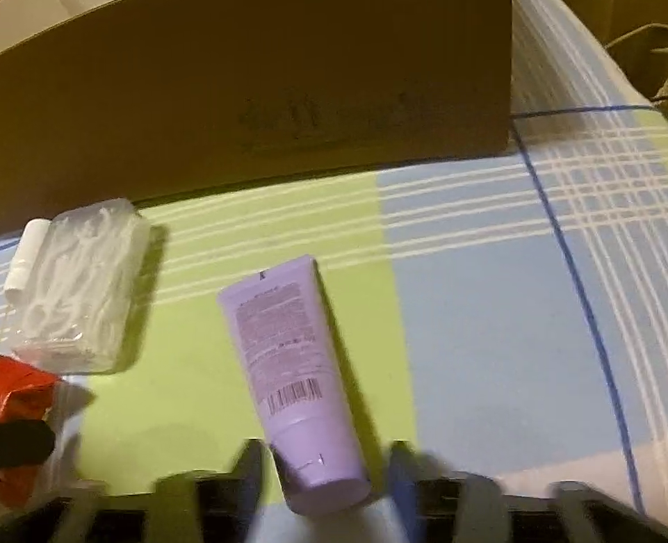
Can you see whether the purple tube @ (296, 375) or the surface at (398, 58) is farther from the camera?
surface at (398, 58)
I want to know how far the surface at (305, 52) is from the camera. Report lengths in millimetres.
198
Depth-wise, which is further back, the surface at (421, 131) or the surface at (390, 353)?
surface at (421, 131)
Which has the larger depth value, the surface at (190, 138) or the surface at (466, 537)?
surface at (190, 138)
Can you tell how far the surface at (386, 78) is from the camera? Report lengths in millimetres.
209
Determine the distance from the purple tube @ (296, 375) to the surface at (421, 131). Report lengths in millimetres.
134
